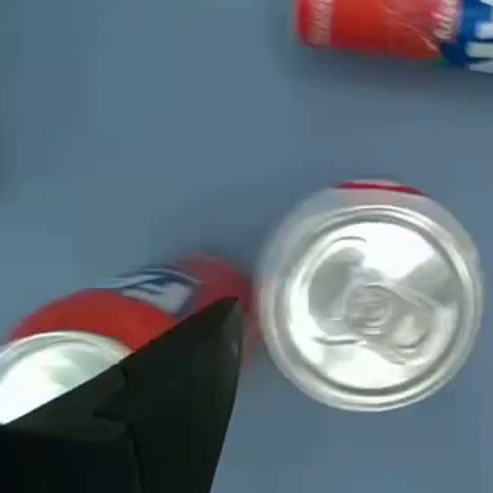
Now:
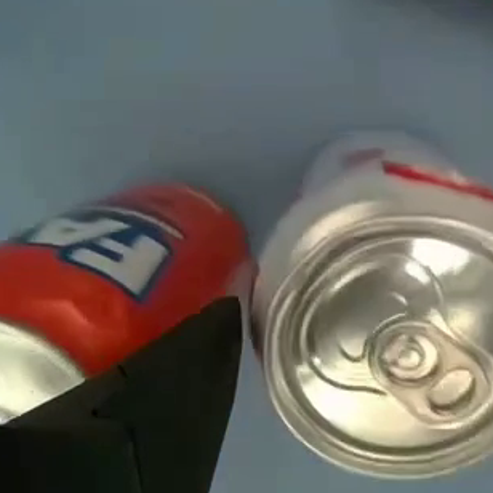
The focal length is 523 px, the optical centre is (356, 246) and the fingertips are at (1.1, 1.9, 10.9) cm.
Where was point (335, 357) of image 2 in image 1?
[319, 321]
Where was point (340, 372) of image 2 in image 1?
[325, 332]
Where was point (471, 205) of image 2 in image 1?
[398, 197]
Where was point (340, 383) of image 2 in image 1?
[326, 340]
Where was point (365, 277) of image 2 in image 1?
[331, 259]
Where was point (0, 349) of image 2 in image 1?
[84, 354]
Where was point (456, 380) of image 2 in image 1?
[413, 324]
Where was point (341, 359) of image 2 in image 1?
[324, 321]
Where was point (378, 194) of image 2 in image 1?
[332, 201]
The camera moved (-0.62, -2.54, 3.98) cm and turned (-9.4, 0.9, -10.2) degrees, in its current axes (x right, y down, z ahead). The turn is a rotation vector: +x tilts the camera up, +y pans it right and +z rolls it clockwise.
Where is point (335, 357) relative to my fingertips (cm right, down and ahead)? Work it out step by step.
In image 1: (319, 321)
Lens distortion: small
Without the rotation = (319, 321) rotated by (9.4, -0.9, 10.2) degrees = (306, 227)
Parallax in y = 227 - 357 = -130 px
Pixels from centre = 227 - 246 = -19 px
Depth = (focal length * move down - pixels from centre * move ahead) / parallax = (523 * (-2.54) - (-19) * 3.98) / (-130) = (-1328.42 - (-75.62)) / (-130) = -1252.8 / (-130) = 9.6 cm
Right of the camera = (x - centre x) * depth / focal length = (335 - 356) * 9.6 / 523 = -0.4 cm
Down from the camera = (y - centre y) * depth / focal length = (357 - 246) * 9.6 / 523 = 2.0 cm
From the fingertips = (right, down, depth) - fingertips = (-0.4, 2.0, 9.6) - (1.1, 1.9, 10.9) = (-1.5, 0.1, -1.3) cm
Between the fingers? yes
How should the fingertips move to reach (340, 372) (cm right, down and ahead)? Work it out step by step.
In image 1: (325, 332)
Lens distortion: small
Without the rotation = (325, 332) rotated by (9.4, -0.9, 10.2) degrees = (310, 238)
Parallax in y = 238 - 372 = -134 px
Pixels from centre = 238 - 246 = -8 px
Depth = (focal length * move down - pixels from centre * move ahead) / parallax = (523 * (-2.54) - (-8) * 3.98) / (-134) = (-1328.42 - (-31.84)) / (-134) = -1296.58 / (-134) = 9.7 cm
Right of the camera = (x - centre x) * depth / focal length = (340 - 356) * 9.7 / 523 = -0.3 cm
Down from the camera = (y - centre y) * depth / focal length = (372 - 246) * 9.7 / 523 = 2.3 cm
From the fingertips = (right, down, depth) - fingertips = (-0.3, 2.3, 9.7) - (1.1, 1.9, 10.9) = (-1.4, 0.4, -1.2) cm
Between the fingers? yes
